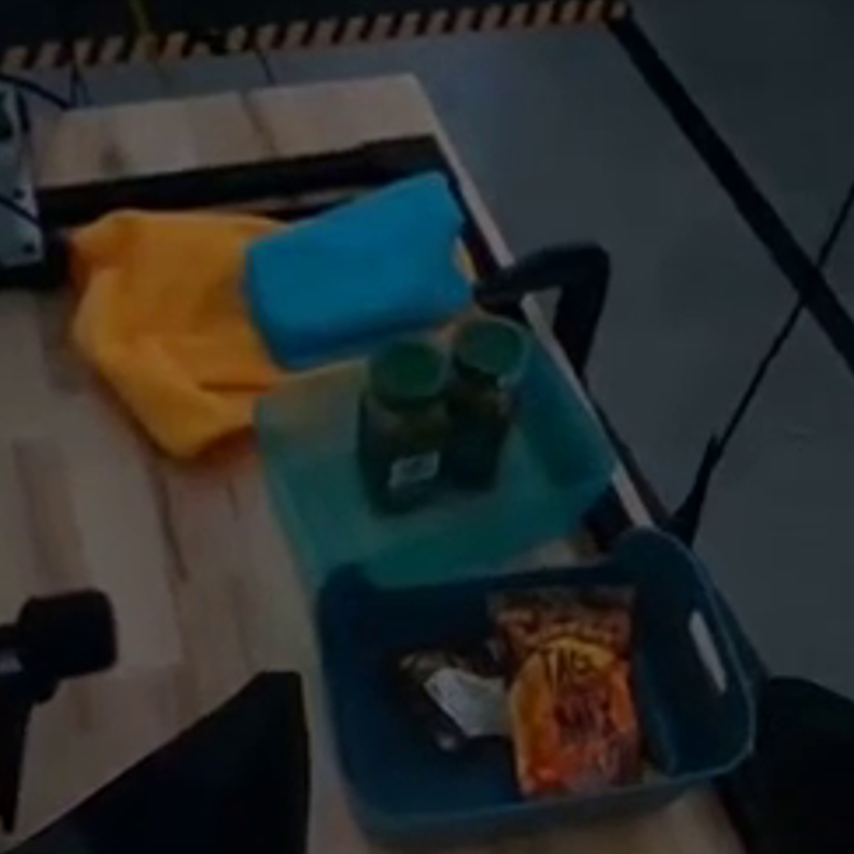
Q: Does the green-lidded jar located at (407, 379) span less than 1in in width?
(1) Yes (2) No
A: 2
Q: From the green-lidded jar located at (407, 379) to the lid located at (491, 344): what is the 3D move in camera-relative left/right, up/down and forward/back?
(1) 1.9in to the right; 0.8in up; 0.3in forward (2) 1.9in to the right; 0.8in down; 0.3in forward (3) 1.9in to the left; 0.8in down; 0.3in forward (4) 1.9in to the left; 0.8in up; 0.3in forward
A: 1
